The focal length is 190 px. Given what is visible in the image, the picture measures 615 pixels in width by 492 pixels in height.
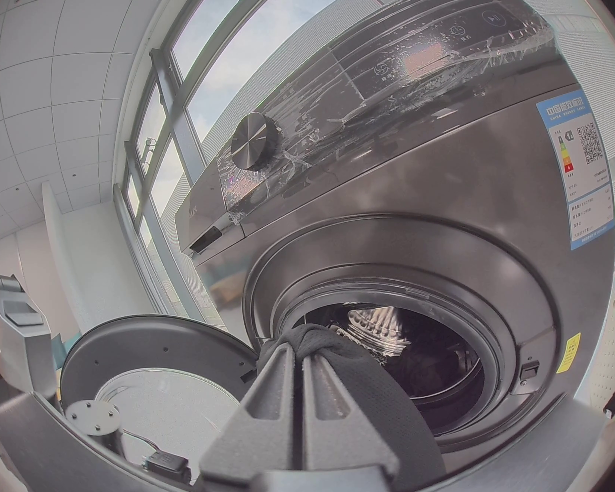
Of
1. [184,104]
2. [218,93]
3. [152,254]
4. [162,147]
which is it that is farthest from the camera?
[152,254]

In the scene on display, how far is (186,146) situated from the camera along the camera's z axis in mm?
1172

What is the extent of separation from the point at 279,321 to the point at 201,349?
0.14 metres

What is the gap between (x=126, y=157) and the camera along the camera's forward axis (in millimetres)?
1965

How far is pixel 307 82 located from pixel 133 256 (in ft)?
13.00

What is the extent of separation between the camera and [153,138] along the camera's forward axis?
1568 millimetres

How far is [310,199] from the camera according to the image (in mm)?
177

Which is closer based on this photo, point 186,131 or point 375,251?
point 375,251

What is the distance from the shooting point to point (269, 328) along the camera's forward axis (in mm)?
304

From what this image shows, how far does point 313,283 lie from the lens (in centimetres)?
22.2

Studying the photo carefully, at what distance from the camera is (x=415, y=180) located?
0.426ft

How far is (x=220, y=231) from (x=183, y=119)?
161.0 centimetres

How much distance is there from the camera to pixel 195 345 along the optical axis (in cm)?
25.9

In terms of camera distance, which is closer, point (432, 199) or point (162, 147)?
point (432, 199)

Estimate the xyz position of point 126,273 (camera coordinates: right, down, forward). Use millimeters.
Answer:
(-3168, 508, 2523)

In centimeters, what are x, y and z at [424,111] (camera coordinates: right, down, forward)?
(8.3, -9.2, 10.6)

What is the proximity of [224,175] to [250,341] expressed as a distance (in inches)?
11.88

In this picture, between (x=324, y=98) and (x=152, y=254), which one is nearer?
(x=324, y=98)

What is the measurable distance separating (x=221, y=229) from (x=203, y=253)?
9.6cm

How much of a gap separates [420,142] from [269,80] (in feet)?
3.54

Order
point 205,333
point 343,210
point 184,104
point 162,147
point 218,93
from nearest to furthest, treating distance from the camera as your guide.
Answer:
point 343,210 < point 205,333 < point 218,93 < point 184,104 < point 162,147

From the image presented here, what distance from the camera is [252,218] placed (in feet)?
0.73

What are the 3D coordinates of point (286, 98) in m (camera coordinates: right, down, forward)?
(-0.018, -0.141, 0.155)
